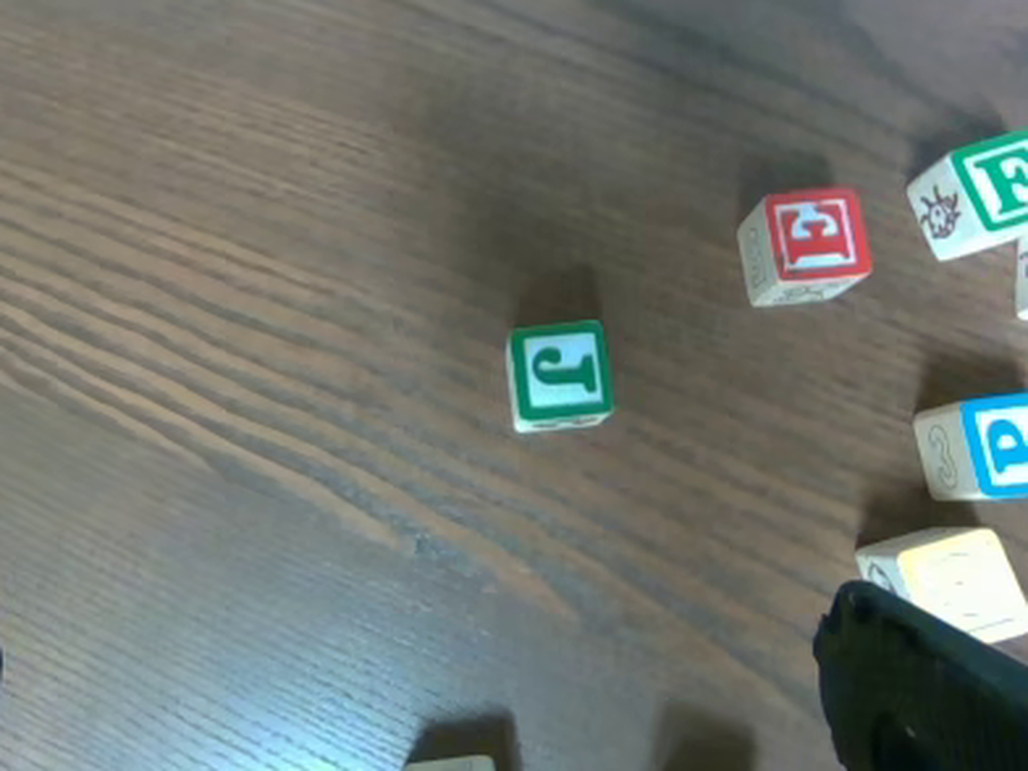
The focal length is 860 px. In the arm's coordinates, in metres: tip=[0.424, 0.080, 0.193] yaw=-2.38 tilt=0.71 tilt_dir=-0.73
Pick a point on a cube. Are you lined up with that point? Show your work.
Cube: at (945, 567)
Where the gripper would land if lowered straight down: (433, 578)
Offset right in the picture ≈ 0.151 m
Offset up in the picture ≈ 0.005 m
Picture right, in the arm's axes = (cos(yaw), sin(yaw)) = (cos(-2.38), sin(-2.38)) = (-0.724, -0.690)
Picture up, in the arm's axes = (-sin(yaw), cos(yaw)) = (0.690, -0.724)
Move = offset right · picture right + offset up · picture up = 0.151 · (-0.724, -0.690) + 0.005 · (0.690, -0.724) = (-0.106, -0.108) m
New position = tip + move = (0.424, 0.080) + (-0.106, -0.108) = (0.318, -0.028) m
Length of the move = √((-0.106)² + (-0.108)²) = 0.151 m
Lined up (within 0.02 m)? 0.151 ≥ 0.02, so no
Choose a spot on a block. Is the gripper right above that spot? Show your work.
Block: at (989, 187)
Where the gripper would land if lowered straight down: (433, 578)
Offset right in the picture ≈ 0.180 m
Offset up in the picture ≈ 0.124 m
Picture right, in the arm's axes = (cos(yaw), sin(yaw)) = (cos(-2.38), sin(-2.38)) = (-0.724, -0.690)
Picture up, in the arm's axes = (-sin(yaw), cos(yaw)) = (0.690, -0.724)
Move = offset right · picture right + offset up · picture up = 0.180 · (-0.724, -0.690) + 0.124 · (0.690, -0.724) = (-0.045, -0.214) m
New position = tip + move = (0.424, 0.080) + (-0.045, -0.214) = (0.379, -0.134) m
Length of the move = √((-0.045)² + (-0.214)²) = 0.219 m
Lined up (within 0.02 m)? 0.219 ≥ 0.02, so no
